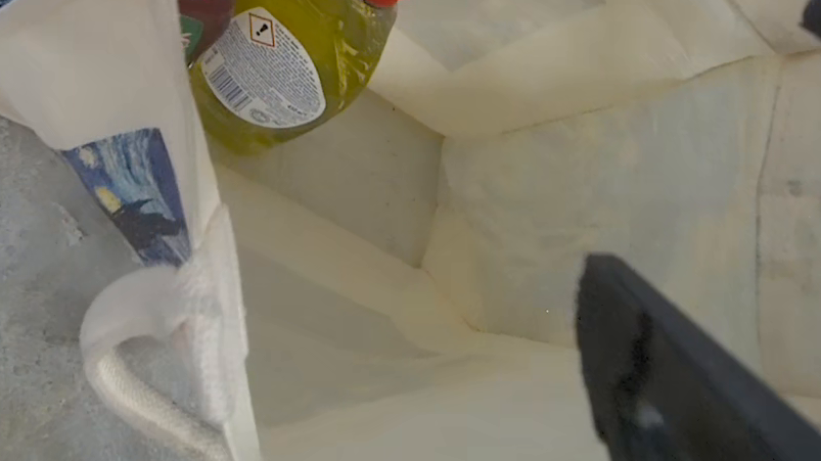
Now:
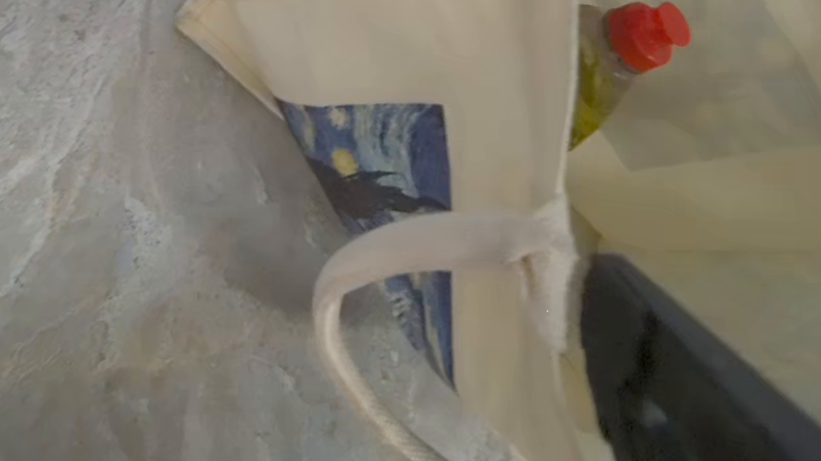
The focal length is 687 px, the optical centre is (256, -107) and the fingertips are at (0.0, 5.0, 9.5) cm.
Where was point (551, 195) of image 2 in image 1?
[196, 244]
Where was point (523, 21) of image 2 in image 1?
[161, 41]
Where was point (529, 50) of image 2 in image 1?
[172, 70]
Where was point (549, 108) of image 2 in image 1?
[191, 135]
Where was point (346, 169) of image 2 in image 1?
[111, 205]
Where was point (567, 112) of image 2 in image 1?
[200, 139]
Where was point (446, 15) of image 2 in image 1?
[122, 41]
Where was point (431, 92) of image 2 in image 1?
[143, 117]
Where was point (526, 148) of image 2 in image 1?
[189, 178]
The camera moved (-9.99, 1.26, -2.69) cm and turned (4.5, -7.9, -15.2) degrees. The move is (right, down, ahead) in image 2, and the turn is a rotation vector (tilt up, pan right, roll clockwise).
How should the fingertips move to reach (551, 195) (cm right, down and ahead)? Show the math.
Same point in image 1: (196, 244)
Lens distortion: small
Without the rotation = (196, 244) rotated by (-4.5, 7.9, 15.2) degrees = (189, 293)
Shift in x = 189 - 551 = -362 px
Pixels from centre = 189 - 256 = -67 px
Depth = (focal length · move right - pixels from centre · move ahead) / shift = (687 · (-9.99) - (-67) · (-2.69)) / (-362) = (-6863.13 - 180.23) / (-362) = -7043.36 / (-362) = 19.5 cm
Right of the camera ≈ 8.3 cm
Down from the camera ≈ 8.0 cm
From the fingertips = (right, down, depth) - fingertips = (8.3, 8.0, 19.5) - (0.0, 5.0, 9.5) = (8.3, 3.0, 10.0) cm
Between the fingers? no
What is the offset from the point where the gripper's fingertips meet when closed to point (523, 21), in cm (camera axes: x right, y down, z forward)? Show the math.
Same point in image 1: (161, 41)
Lens distortion: small
Without the rotation = (161, 41) rotated by (-4.5, 7.9, 15.2) degrees = (212, 78)
Shift in x = 212 - 523 = -311 px
Pixels from centre = 212 - 256 = -44 px
Depth = (focal length · move right - pixels from centre · move ahead) / shift = (687 · (-9.99) - (-44) · (-2.69)) / (-311) = (-6863.13 - 118.36) / (-311) = -6981.49 / (-311) = 22.4 cm
Right of the camera ≈ 8.7 cm
Down from the camera ≈ 3.9 cm
From the fingertips = (right, down, depth) - fingertips = (8.7, 3.9, 22.4) - (0.0, 5.0, 9.5) = (8.7, -1.1, 12.9) cm
Between the fingers? no
